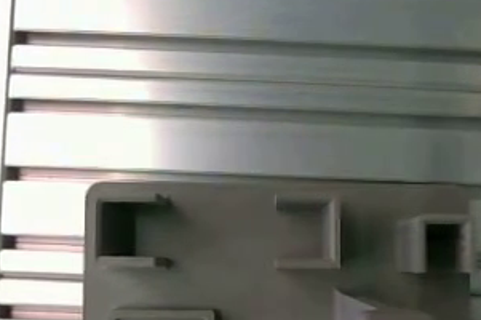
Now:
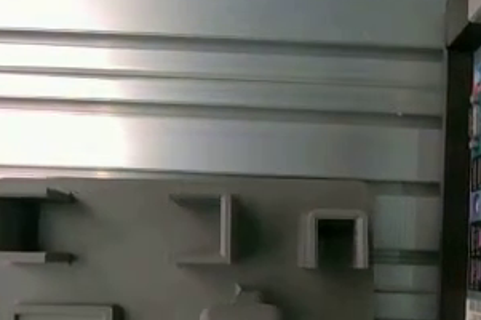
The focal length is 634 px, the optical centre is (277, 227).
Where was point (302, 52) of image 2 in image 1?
[396, 56]
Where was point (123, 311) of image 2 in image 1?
[222, 315]
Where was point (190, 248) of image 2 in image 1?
[288, 253]
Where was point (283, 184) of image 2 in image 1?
[380, 189]
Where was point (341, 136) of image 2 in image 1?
[435, 141]
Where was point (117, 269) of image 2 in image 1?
[215, 273]
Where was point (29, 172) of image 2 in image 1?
[122, 176]
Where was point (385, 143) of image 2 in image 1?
[480, 147]
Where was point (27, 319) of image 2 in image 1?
out of view
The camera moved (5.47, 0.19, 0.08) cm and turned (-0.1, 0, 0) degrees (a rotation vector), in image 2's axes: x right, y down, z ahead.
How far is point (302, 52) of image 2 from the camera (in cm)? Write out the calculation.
In image 1: (396, 56)
Lens distortion: small
With the camera's turn undone = (396, 56) rotated by (0.1, 0, 0) degrees = (396, 55)
Shift in x = 396 − 302 = 94 px
Pixels from centre = 396 − 277 = 119 px
Depth = (focal length × move right − pixels from centre × move ahead) ÷ shift = (634 × 5.47 − 119 × 0.08) ÷ 94 = (3467.98 − 9.52) ÷ 94 = 3458.46 ÷ 94 = 36.8 cm
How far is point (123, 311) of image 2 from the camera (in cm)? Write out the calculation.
In image 1: (222, 315)
Lens distortion: small
With the camera's turn undone = (222, 315) rotated by (0.1, 0, 0) degrees = (222, 314)
Shift in x = 222 − 123 = 99 px
Pixels from centre = 222 − 277 = -55 px
Depth = (focal length × move right − pixels from centre × move ahead) ÷ shift = (634 × 5.47 − (-55) × 0.08) ÷ 99 = (3467.98 − (-4.4)) ÷ 99 = 3472.38 ÷ 99 = 35.1 cm
